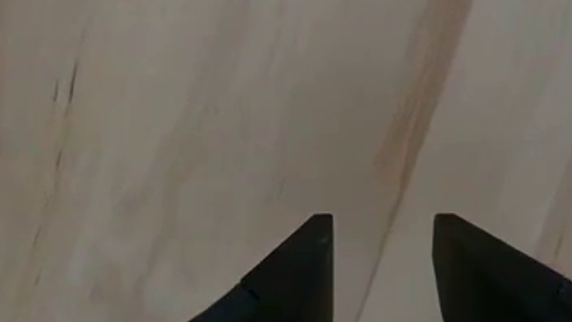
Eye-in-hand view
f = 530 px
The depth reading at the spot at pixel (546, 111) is 0.156 meters.
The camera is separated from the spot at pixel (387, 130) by 0.161 meters.
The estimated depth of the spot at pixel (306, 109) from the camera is 0.162 meters.
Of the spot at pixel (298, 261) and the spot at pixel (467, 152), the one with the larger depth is the spot at pixel (467, 152).
